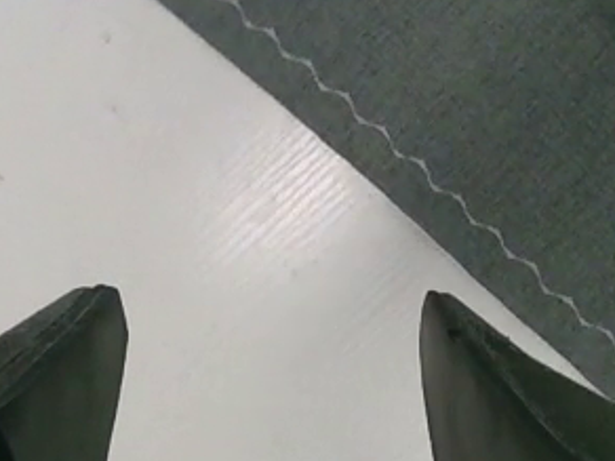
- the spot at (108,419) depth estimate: 13.7cm
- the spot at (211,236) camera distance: 39.9cm
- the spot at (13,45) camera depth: 40.2cm
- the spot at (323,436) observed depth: 40.5cm
